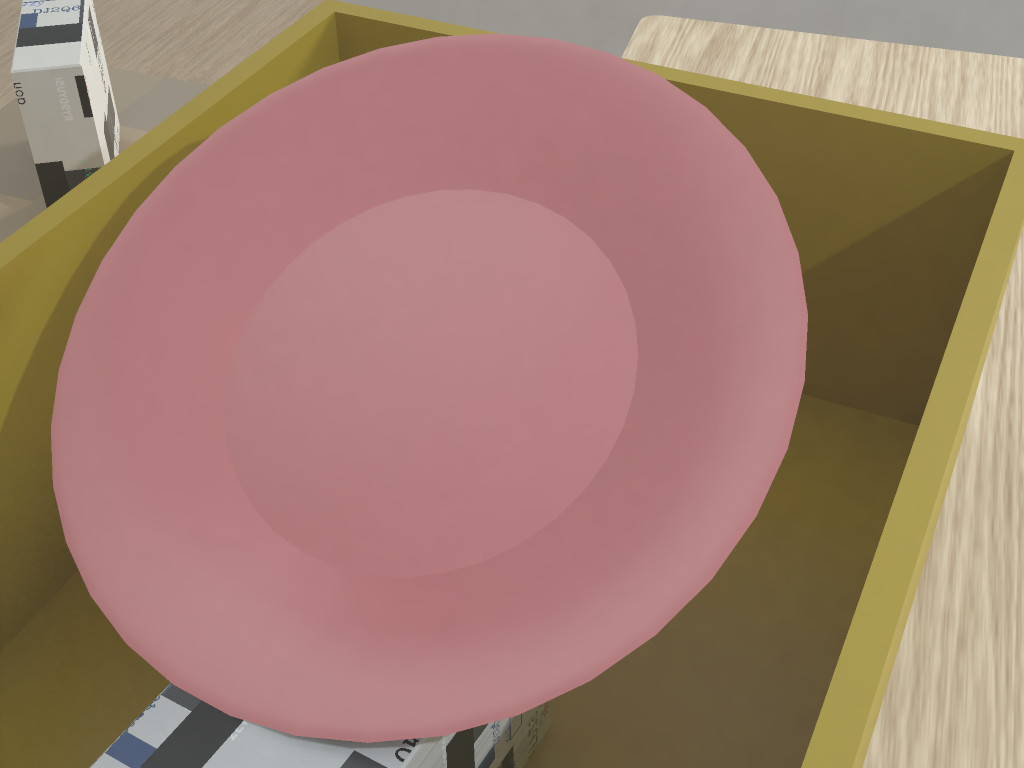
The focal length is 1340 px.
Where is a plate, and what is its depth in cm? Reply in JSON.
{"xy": [429, 387], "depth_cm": 35.6}
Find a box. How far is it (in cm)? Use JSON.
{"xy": [64, 93], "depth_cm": 56.4}
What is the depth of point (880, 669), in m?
0.263
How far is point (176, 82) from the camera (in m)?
0.708
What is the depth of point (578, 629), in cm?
30.4
